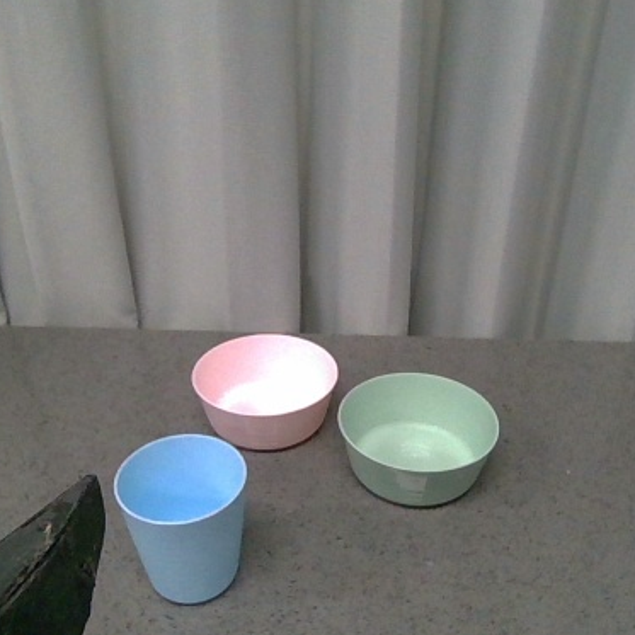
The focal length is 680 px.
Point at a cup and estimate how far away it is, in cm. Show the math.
Location: (181, 486)
Opposite edges: (180, 434), (180, 603)
Size in pixels = 603 - 434 = 169 px
Real size ~ 10.2 cm
Distance from the camera = focal length * real size / size in pixels = 680 * 10.2 / 169 = 41.0 cm
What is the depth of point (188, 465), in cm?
43.8
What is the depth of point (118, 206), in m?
0.664
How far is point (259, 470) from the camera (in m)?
0.526
